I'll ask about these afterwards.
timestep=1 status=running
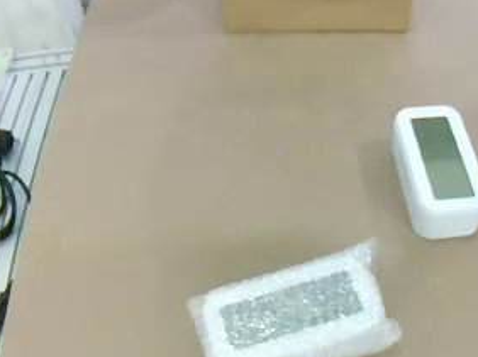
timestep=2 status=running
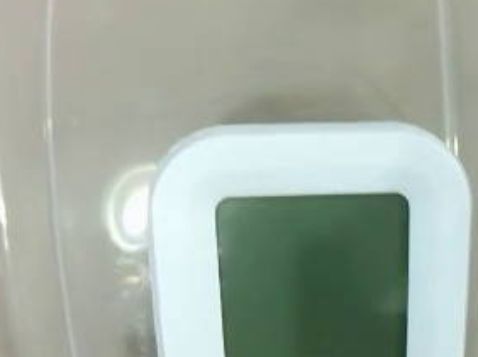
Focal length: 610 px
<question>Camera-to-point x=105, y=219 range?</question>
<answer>0.180 m.</answer>
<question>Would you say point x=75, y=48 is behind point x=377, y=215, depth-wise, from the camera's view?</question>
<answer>Yes.</answer>
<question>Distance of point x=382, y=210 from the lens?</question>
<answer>0.123 m.</answer>
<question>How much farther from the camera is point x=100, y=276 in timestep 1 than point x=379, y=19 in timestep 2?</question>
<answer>0.408 m.</answer>
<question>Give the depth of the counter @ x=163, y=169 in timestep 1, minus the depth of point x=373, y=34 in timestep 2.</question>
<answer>0.487 m.</answer>
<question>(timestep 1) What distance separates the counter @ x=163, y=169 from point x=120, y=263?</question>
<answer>0.119 m.</answer>
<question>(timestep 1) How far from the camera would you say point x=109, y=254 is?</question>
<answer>0.592 m.</answer>
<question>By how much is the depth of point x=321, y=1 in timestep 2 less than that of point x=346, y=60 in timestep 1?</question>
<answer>0.583 m.</answer>
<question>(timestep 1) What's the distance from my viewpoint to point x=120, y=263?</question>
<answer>0.584 m.</answer>
